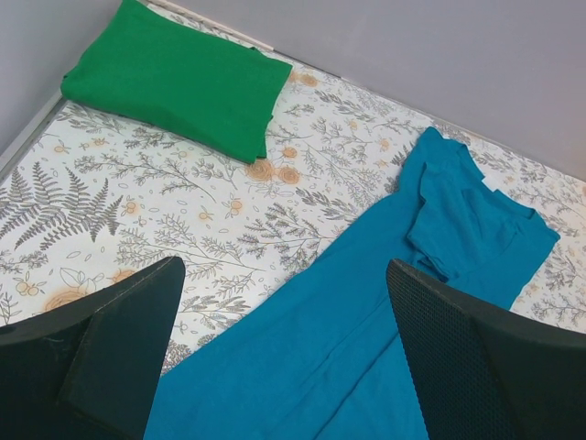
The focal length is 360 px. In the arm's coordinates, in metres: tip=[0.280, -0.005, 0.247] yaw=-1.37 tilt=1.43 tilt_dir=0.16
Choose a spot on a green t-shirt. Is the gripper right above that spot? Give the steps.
Green t-shirt: pixel (163, 73)
Spot straight below the gripper: (209, 363)
Error right in the picture ≈ -0.106 m
Error up in the picture ≈ 0.347 m
Picture right, in the arm's axes = (cos(yaw), sin(yaw)) = (cos(-1.37), sin(-1.37)) = (0.199, -0.980)
Picture up, in the arm's axes = (-sin(yaw), cos(yaw)) = (0.980, 0.199)
Move = error right × picture right + error up × picture up = -0.106 × (0.199, -0.980) + 0.347 × (0.980, 0.199) = (0.319, 0.173) m
New position = tip + move = (0.280, -0.005) + (0.319, 0.173) = (0.599, 0.168) m
Length of the move = √(0.319² + 0.173²) = 0.363 m
Lined up (within 0.02 m)? 0.363 ≥ 0.02, so no
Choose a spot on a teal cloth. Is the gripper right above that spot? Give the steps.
Teal cloth: pixel (312, 367)
Spot straight below the gripper: (209, 363)
Error right in the picture ≈ 0.103 m
Error up in the picture ≈ 0.003 m
Picture right, in the arm's axes = (cos(yaw), sin(yaw)) = (cos(-1.37), sin(-1.37)) = (0.199, -0.980)
Picture up, in the arm's axes = (-sin(yaw), cos(yaw)) = (0.980, 0.199)
Move = error right × picture right + error up × picture up = 0.103 × (0.199, -0.980) + 0.003 × (0.980, 0.199) = (0.023, -0.100) m
New position = tip + move = (0.280, -0.005) + (0.023, -0.100) = (0.303, -0.105) m
Length of the move = √(0.023² + (-0.100)²) = 0.103 m
Lined up (within 0.02 m)? 0.103 ≥ 0.02, so no
